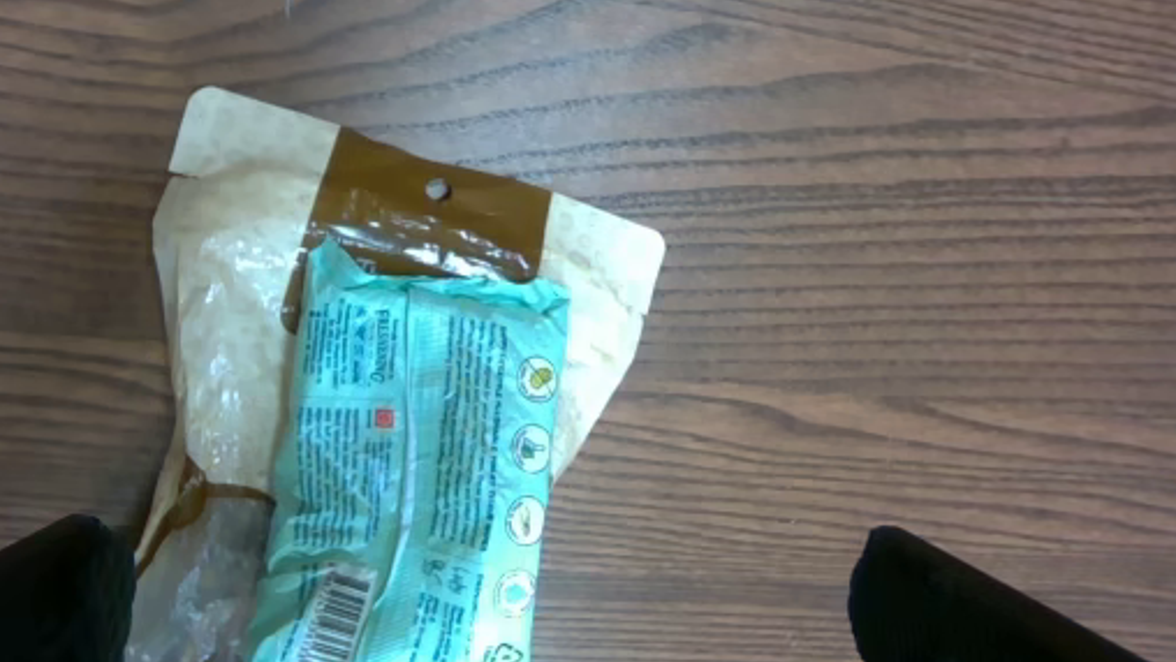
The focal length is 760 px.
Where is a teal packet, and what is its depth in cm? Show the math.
Pixel: (394, 614)
Endpoints: (275, 474), (544, 505)
Size in pixels = sqrt((544 - 275)^2 + (505 - 474)^2) = 271 px
Physical size: about 7.3 cm
Distance = focal length * physical size / size in pixels = 760 * 7.3 / 271 = 20.5 cm
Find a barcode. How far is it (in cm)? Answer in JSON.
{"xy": [336, 609], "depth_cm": 19.7}
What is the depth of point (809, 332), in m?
0.265
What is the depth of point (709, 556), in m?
0.272
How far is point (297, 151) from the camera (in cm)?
22.1
